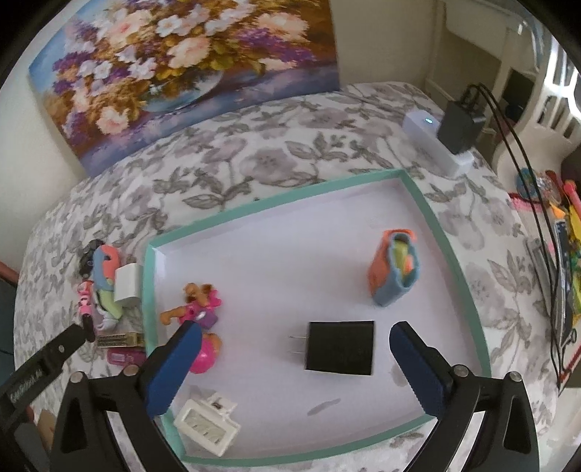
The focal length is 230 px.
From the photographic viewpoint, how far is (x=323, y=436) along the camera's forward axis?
5.27 inches

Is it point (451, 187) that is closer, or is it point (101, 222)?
point (451, 187)

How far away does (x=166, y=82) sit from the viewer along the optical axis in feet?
0.945

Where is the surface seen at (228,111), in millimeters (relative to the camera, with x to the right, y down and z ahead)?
(-115, -235, 365)

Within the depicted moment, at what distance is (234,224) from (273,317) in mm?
103

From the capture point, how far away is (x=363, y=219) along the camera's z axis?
0.727 ft

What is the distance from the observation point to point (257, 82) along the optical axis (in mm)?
330

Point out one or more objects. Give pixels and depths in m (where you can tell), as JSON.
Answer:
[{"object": "white clip box", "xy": [207, 423], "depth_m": 0.130}, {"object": "pink dog toy", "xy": [197, 312], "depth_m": 0.173}, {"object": "orange-blue case", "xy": [394, 267], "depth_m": 0.128}, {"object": "black charger", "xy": [341, 347], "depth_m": 0.146}, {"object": "black adapter", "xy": [457, 126], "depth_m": 0.192}, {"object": "flower painting", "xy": [179, 66]}]

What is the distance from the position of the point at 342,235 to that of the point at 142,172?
35.2 centimetres

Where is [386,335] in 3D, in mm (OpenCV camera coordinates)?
(83, 84, 168)

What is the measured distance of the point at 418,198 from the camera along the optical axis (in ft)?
0.662

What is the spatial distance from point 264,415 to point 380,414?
0.331 ft

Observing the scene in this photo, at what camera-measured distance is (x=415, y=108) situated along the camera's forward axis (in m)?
0.318

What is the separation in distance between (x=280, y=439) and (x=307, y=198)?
0.232m

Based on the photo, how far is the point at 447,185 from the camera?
0.235 metres

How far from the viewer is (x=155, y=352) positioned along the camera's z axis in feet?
0.231

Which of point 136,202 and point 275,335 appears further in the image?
point 136,202

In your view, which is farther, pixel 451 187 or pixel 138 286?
pixel 451 187
